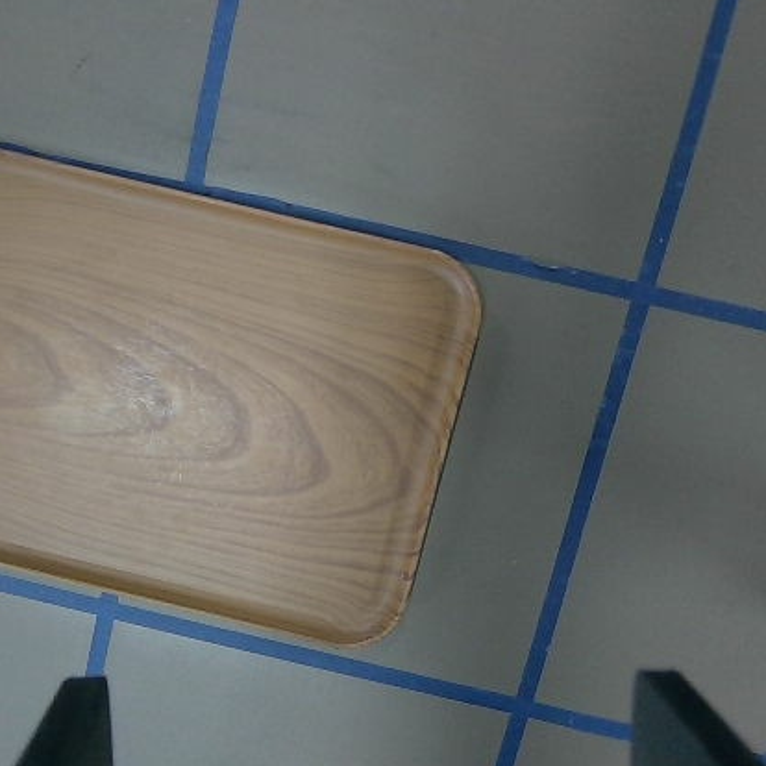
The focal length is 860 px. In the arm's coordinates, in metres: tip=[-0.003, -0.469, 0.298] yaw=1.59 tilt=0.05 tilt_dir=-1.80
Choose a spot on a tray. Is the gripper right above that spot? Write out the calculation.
Tray: pixel (156, 393)
Going straight down, the gripper lands at: (352, 434)
Error right in the image ≈ -0.108 m
Error up in the image ≈ 0.025 m
Image right, in the arm's axes = (cos(yaw), sin(yaw)) = (cos(1.59), sin(1.59)) = (-0.019, 1.000)
Image up, in the arm's axes = (-sin(yaw), cos(yaw)) = (-1.000, -0.019)
Move = error right × image right + error up × image up = -0.108 × (-0.019, 1.000) + 0.025 × (-1.000, -0.019) = (-0.023, -0.108) m
Target = tip + move = (-0.003, -0.469) + (-0.023, -0.108) = (-0.026, -0.577) m
Length of the move = √((-0.023)² + (-0.108)²) = 0.110 m
Lined up (within 0.02 m)? 0.110 ≥ 0.02, so no
